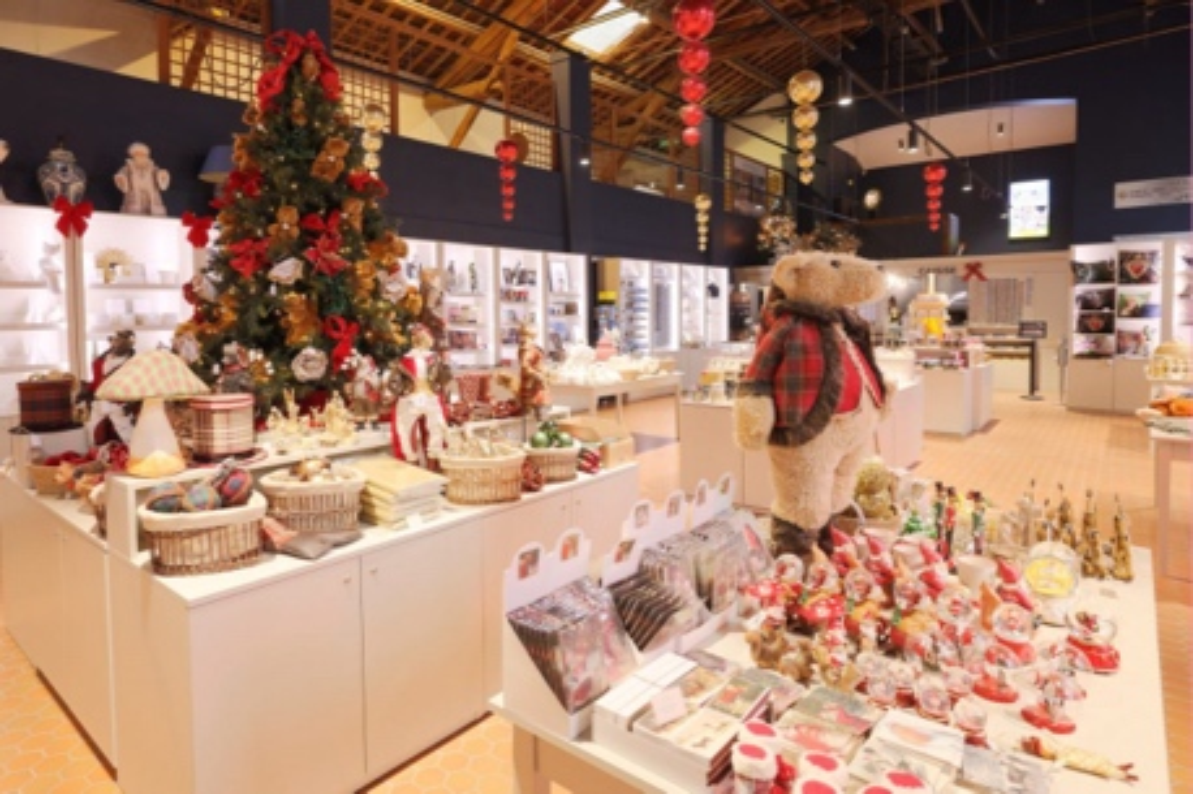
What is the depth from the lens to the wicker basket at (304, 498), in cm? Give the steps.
Edge pixels: (258, 484), (363, 488)
True span across the view ≈ 33.0 cm
Span in pixels = √((363 - 258)² + (488 - 484)²) = 105 px
Focal length ≈ 740 px
Distance from the camera = focal length · true span / span in pixels = 740 · 33.0 / 105 = 232.6 cm
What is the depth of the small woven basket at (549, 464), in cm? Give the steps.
Edge pixels: (526, 451), (580, 451)
True span across the view ≈ 22.4 cm
Span in pixels = 580 - 526 = 54 px
Distance from the camera = focal length · true span / span in pixels = 740 · 22.4 / 54 = 307.0 cm
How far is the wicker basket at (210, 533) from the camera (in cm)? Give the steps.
Edge pixels: (139, 525), (267, 509)
True span across the view ≈ 35.1 cm
Span in pixels = √((267 - 139)² + (525 - 509)²) = 129 px
Distance from the camera = focal length · true span / span in pixels = 740 · 35.1 / 129 = 201.3 cm
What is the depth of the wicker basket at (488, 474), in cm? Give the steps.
Edge pixels: (440, 463), (526, 458)
True span across the view ≈ 31.3 cm
Span in pixels = √((526 - 440)² + (463 - 458)²) = 86 px
Distance from the camera = focal length · true span / span in pixels = 740 · 31.3 / 86 = 269.3 cm
